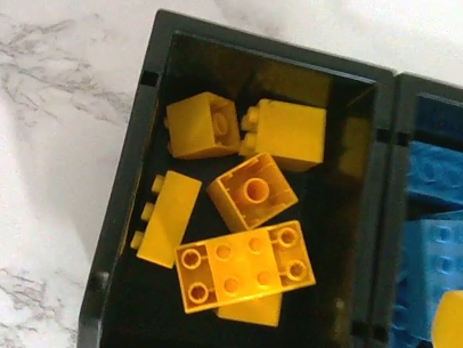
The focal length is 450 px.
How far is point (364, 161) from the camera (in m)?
0.213
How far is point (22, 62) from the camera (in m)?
0.272
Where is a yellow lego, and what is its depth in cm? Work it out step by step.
Position in the image: (251, 192)
Endpoints: (234, 167), (266, 219)
Apparent size = √((266 - 234)² + (219 - 167)²) = 61 px
True size ≈ 3.1 cm
Depth = focal length · true size / apparent size = 450 · 3.1 / 61 = 22.9 cm
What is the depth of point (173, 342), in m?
0.250
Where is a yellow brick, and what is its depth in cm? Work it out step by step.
Position in the image: (287, 130)
Endpoints: (243, 129), (323, 142)
Apparent size = √((323 - 243)² + (142 - 129)²) = 81 px
True size ≈ 4.6 cm
Depth = focal length · true size / apparent size = 450 · 4.6 / 81 = 25.6 cm
